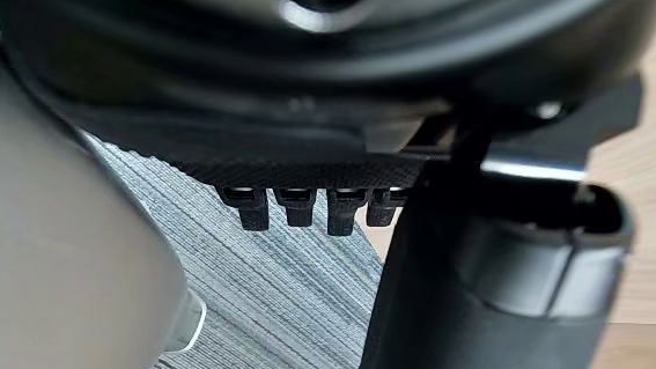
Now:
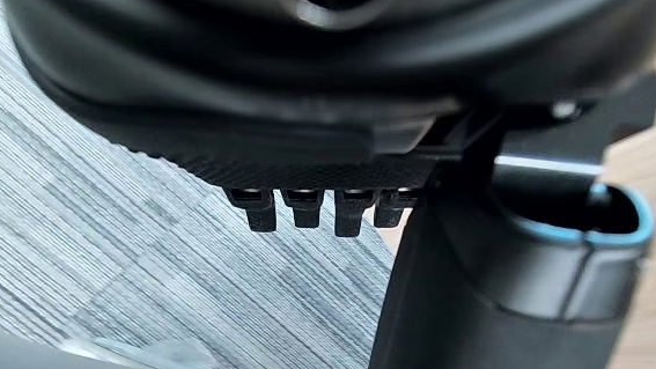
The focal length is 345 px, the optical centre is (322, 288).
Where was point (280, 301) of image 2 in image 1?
[195, 198]
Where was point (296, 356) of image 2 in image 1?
[215, 255]
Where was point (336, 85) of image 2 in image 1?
on the gripper
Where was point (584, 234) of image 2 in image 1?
on the gripper
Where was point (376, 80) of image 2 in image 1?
on the gripper
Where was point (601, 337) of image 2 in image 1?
on the gripper
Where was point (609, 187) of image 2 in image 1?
on the gripper
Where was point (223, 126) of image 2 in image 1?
on the gripper
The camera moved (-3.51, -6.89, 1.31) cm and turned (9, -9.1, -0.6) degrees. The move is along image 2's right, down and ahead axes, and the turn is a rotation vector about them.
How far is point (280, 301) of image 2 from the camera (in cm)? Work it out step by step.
Same point in image 1: (195, 198)
Lens distortion: small
With the camera's turn undone = (195, 198) rotated by (-9, 9.1, 0.6) degrees = (257, 256)
Disparity in y = 256 − 301 = -45 px
Pixels from centre = 256 − 288 = -32 px
Depth = (focal length × move down − pixels from centre × move ahead) ÷ disparity = (345 × (-6.89) − (-32) × 1.31) ÷ (-45) = (-2377.05 − (-41.92)) ÷ (-45) = -2335.13 ÷ (-45) = 51.9 cm
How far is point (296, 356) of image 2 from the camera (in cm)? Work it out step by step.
Same point in image 1: (215, 255)
Lens distortion: small
With the camera's turn undone = (215, 255) rotated by (-9, 9.1, 0.6) degrees = (273, 309)
Disparity in y = 309 − 356 = -47 px
Pixels from centre = 309 − 288 = 21 px
Depth = (focal length × move down − pixels from centre × move ahead) ÷ disparity = (345 × (-6.89) − 21 × 1.31) ÷ (-47) = (-2377.05 − 27.51) ÷ (-47) = -2404.56 ÷ (-47) = 51.2 cm
